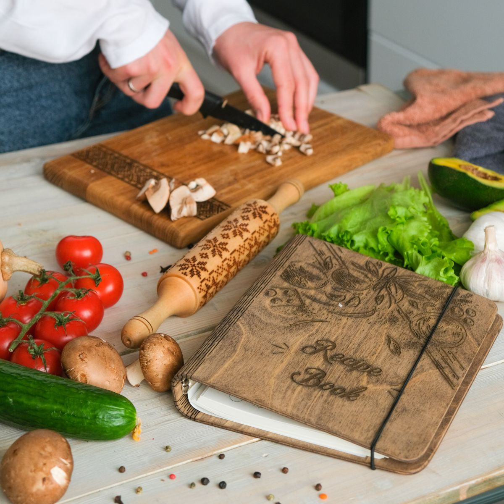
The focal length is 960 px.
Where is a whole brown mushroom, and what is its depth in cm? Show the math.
Position in the image: (93, 363)
Edges: (64, 347), (124, 379)
Apparent size = √((124 - 64)² + (379 - 347)²) = 68 px
True size ≈ 4.7 cm
Depth = focal length · true size / apparent size = 960 · 4.7 / 68 = 66.4 cm
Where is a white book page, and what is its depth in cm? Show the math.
Position in the image: (266, 420)
Edges: (187, 392), (385, 458)
Apparent size = √((385 - 187)² + (458 - 392)²) = 209 px
True size ≈ 14.2 cm
Depth = focal length · true size / apparent size = 960 · 14.2 / 209 = 65.2 cm
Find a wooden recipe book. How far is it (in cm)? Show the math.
Position in the image: (341, 358)
Edges: (177, 374), (489, 346)
Apparent size = √((489 - 177)² + (374 - 346)²) = 313 px
True size ≈ 21.9 cm
Depth = focal length · true size / apparent size = 960 · 21.9 / 313 = 67.2 cm
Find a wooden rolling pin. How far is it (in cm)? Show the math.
Position in the image: (213, 262)
Edges: (124, 342), (299, 182)
Apparent size = √((299 - 124)² + (342 - 182)²) = 237 px
True size ≈ 19.0 cm
Depth = focal length · true size / apparent size = 960 · 19.0 / 237 = 77.0 cm
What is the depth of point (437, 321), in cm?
70.3
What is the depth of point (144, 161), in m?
0.955
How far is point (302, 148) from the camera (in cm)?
97.8
